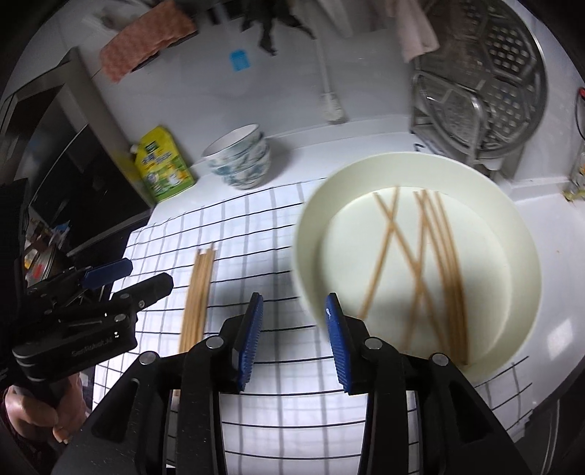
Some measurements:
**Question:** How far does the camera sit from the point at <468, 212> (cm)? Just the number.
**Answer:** 24.9

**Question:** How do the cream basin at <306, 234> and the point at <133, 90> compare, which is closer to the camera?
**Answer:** cream basin at <306, 234>

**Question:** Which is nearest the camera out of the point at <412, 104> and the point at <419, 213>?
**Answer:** point at <419, 213>

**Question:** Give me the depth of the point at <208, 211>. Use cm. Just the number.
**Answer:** 39.8

